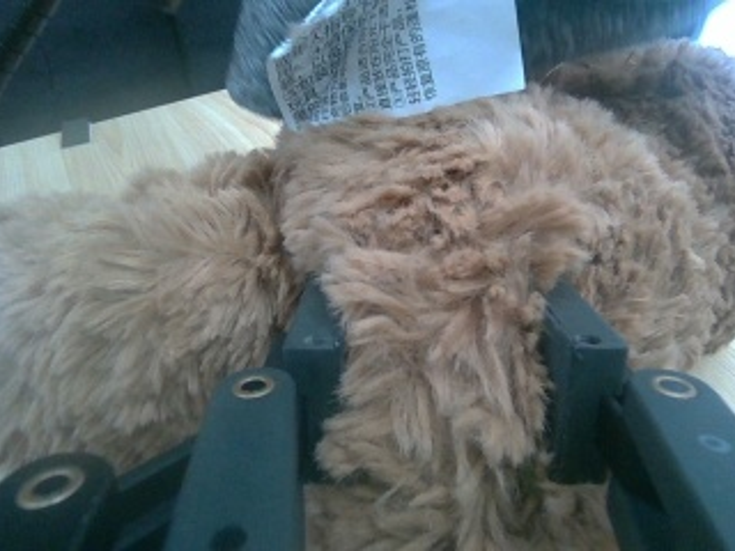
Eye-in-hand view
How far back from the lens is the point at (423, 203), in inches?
Around 3.3in.
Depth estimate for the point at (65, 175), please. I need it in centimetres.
Around 36.9cm.
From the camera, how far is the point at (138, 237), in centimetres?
Around 9.2cm.
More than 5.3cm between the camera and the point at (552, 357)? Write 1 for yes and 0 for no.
1
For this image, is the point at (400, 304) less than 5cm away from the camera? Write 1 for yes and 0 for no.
0
